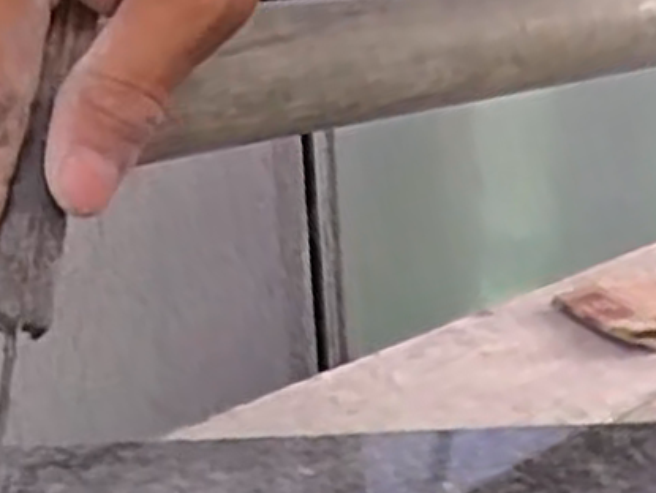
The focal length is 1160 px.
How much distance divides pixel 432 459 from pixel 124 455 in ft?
0.320

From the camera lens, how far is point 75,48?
27.6 cm

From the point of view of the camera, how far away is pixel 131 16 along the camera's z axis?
0.857ft

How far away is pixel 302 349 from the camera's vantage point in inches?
32.47

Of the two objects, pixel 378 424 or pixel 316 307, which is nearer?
pixel 378 424

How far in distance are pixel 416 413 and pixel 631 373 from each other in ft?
0.305

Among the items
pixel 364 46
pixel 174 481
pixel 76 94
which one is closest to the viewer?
pixel 76 94

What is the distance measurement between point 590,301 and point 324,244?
30.5 centimetres

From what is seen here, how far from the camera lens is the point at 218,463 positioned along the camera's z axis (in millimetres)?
358

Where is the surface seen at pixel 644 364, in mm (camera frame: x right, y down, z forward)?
(129, 48, 480)

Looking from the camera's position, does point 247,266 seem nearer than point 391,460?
No

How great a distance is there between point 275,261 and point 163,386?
118mm

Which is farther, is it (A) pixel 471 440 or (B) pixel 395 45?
(B) pixel 395 45

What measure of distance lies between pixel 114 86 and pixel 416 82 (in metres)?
0.189

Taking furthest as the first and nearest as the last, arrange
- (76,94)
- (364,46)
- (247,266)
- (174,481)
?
(247,266) → (364,46) → (174,481) → (76,94)

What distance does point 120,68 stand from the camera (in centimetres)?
26.3

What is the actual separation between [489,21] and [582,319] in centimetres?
14.9

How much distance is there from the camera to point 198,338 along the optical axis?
0.761 meters

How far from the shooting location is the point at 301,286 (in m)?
0.817

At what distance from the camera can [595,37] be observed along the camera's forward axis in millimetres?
507

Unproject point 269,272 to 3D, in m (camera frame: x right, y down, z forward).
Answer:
(-0.040, 0.018, 0.794)

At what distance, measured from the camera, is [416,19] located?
0.438 meters

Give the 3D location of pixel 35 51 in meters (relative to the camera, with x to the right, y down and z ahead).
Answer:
(-0.065, -0.043, 0.257)
